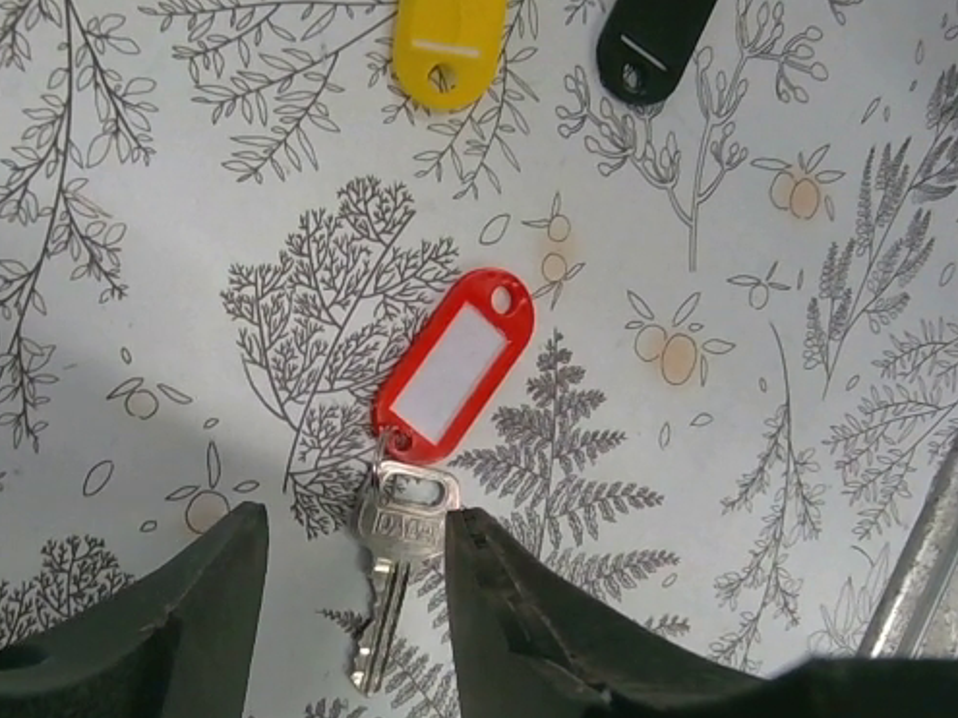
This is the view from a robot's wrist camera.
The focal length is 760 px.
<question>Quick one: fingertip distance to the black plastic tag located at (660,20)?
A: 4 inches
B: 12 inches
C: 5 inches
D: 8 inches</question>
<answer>C</answer>
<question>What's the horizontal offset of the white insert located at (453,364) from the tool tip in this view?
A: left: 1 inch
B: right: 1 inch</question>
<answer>B</answer>
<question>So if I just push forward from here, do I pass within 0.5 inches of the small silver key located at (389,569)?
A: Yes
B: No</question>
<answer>B</answer>
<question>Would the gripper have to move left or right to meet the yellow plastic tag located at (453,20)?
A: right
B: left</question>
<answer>A</answer>
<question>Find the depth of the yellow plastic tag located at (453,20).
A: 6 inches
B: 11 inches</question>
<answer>A</answer>
